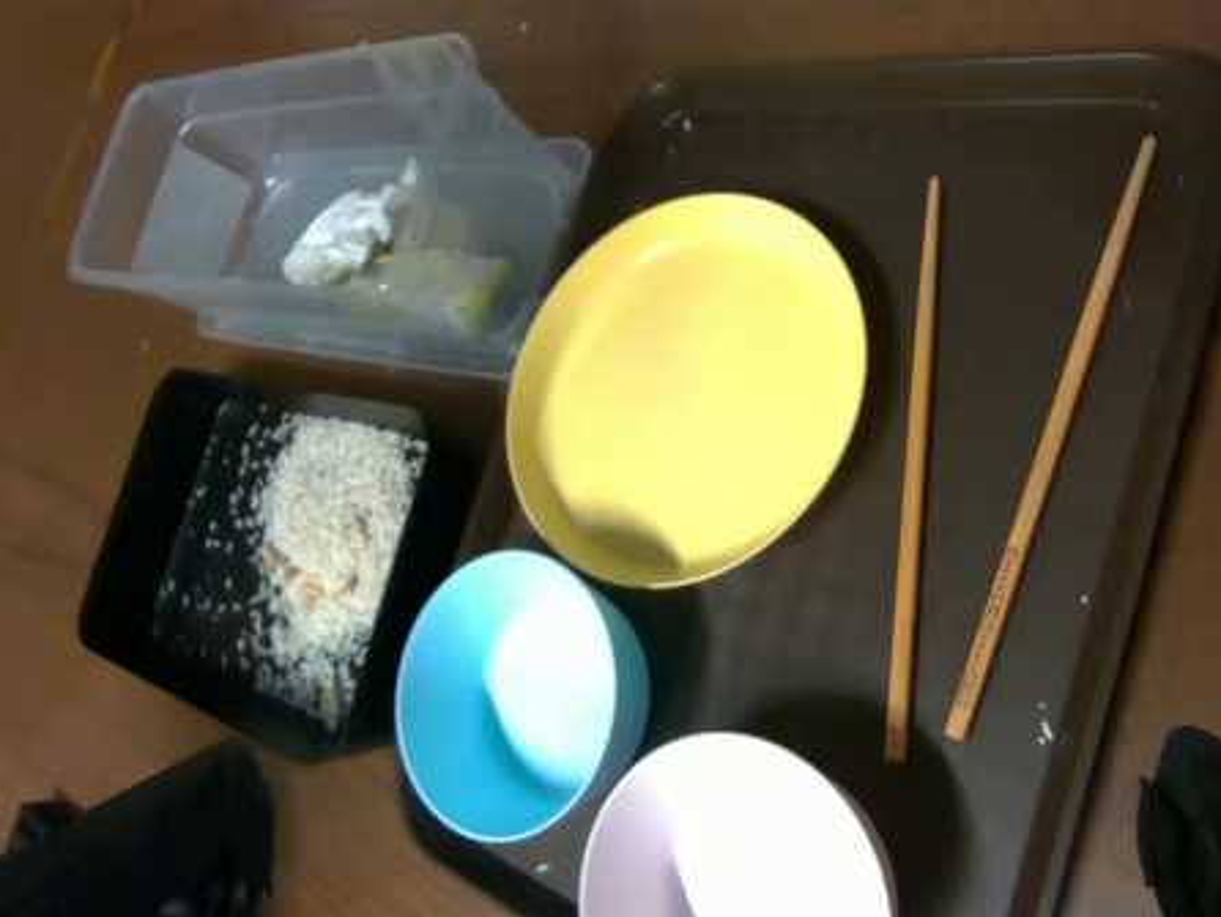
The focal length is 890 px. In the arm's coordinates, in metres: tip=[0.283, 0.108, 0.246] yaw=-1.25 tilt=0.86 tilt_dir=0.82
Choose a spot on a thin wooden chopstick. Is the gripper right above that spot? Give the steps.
Thin wooden chopstick: at (965, 707)
Where the gripper would land: (1050, 776)
Offset right in the picture ≈ -0.027 m
Offset up in the picture ≈ 0.024 m
Picture right, in the arm's axes = (cos(yaw), sin(yaw)) = (cos(-1.25), sin(-1.25)) = (0.315, -0.949)
Picture up, in the arm's axes = (-sin(yaw), cos(yaw)) = (0.949, 0.315)
Move = offset right · picture right + offset up · picture up = -0.027 · (0.315, -0.949) + 0.024 · (0.949, 0.315) = (0.014, 0.033) m
New position = tip + move = (0.283, 0.108) + (0.014, 0.033) = (0.297, 0.141) m
Length of the move = √(0.014² + 0.033²) = 0.036 m
Lined up (within 0.02 m)? 0.036 ≥ 0.02, so no
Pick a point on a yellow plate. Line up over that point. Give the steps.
Yellow plate: at (691, 359)
Where the gripper would land: (1050, 776)
Offset right in the picture ≈ -0.139 m
Offset up in the picture ≈ 0.184 m
Picture right, in the arm's axes = (cos(yaw), sin(yaw)) = (cos(-1.25), sin(-1.25)) = (0.315, -0.949)
Picture up, in the arm's axes = (-sin(yaw), cos(yaw)) = (0.949, 0.315)
Move = offset right · picture right + offset up · picture up = -0.139 · (0.315, -0.949) + 0.184 · (0.949, 0.315) = (0.131, 0.190) m
New position = tip + move = (0.283, 0.108) + (0.131, 0.190) = (0.414, 0.298) m
Length of the move = √(0.131² + 0.190²) = 0.231 m
Lined up before the move (within 0.02 m)? 0.231 ≥ 0.02, so no
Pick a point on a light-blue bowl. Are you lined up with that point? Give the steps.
Light-blue bowl: at (521, 680)
Where the gripper would land: (1050, 776)
Offset right in the picture ≈ -0.232 m
Offset up in the picture ≈ 0.041 m
Picture right, in the arm's axes = (cos(yaw), sin(yaw)) = (cos(-1.25), sin(-1.25)) = (0.315, -0.949)
Picture up, in the arm's axes = (-sin(yaw), cos(yaw)) = (0.949, 0.315)
Move = offset right · picture right + offset up · picture up = -0.232 · (0.315, -0.949) + 0.041 · (0.949, 0.315) = (-0.034, 0.233) m
New position = tip + move = (0.283, 0.108) + (-0.034, 0.233) = (0.249, 0.341) m
Length of the move = √((-0.034)² + 0.233²) = 0.235 m
Lined up (within 0.02 m)? 0.235 ≥ 0.02, so no
